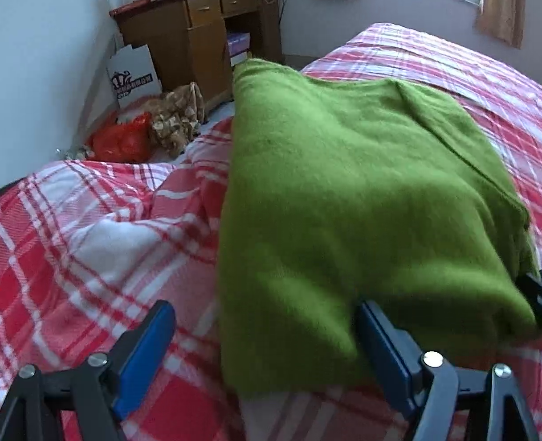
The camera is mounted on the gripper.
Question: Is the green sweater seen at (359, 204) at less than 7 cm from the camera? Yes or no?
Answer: no

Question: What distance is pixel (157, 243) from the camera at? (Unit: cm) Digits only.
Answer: 15.4

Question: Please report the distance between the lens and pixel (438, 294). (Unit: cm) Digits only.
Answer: 9.5

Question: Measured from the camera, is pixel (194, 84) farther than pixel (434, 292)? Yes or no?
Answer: yes

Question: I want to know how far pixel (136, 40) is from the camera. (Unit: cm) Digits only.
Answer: 122.4

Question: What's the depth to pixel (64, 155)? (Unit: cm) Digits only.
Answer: 119.2

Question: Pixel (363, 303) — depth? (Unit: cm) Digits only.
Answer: 9.9

